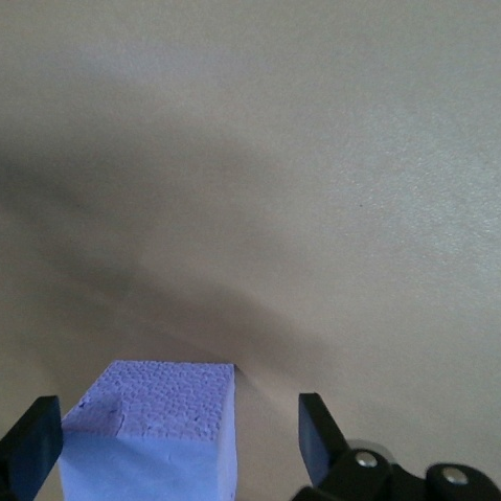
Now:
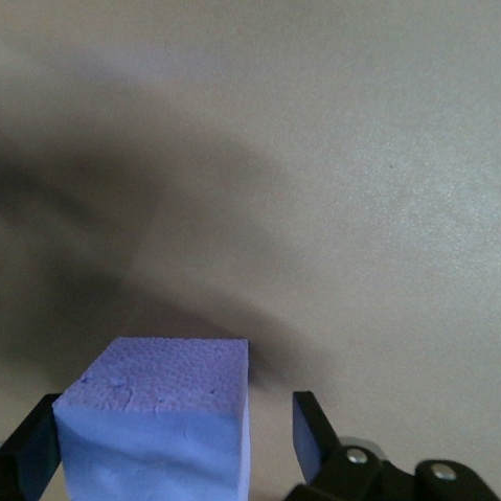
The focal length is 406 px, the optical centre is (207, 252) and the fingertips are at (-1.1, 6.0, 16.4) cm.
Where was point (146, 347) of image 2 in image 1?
[140, 371]
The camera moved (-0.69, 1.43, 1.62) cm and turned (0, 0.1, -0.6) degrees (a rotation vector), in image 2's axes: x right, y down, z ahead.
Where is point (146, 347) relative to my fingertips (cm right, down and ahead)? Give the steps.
Match in image 1: (140, 371)
Lens distortion: small
Corrected for the turn = (140, 371) rotated by (0, -0.1, 0.6) degrees = (138, 370)
Parallax in y = 370 - 347 = 23 px
Pixels from centre = 370 - 252 = 118 px
Depth = (focal length * move down - pixels from centre * move ahead) / parallax = (406 * 1.43 - 118 * 1.62) / 23 = (580.58 - 191.16) / 23 = 389.42 / 23 = 16.9 cm
Right of the camera = (x - centre x) * depth / focal length = (146 - 207) * 16.9 / 406 = -2.5 cm
Down from the camera = (y - centre y) * depth / focal length = (347 - 252) * 16.9 / 406 = 4.0 cm
Offset = (right, down, depth) - fingertips = (-2.5, 4.0, 16.9) - (-1.1, 6.0, 16.4) = (-1.4, -2.0, 0.5) cm
If I closed now, would that point be between the fingertips? no
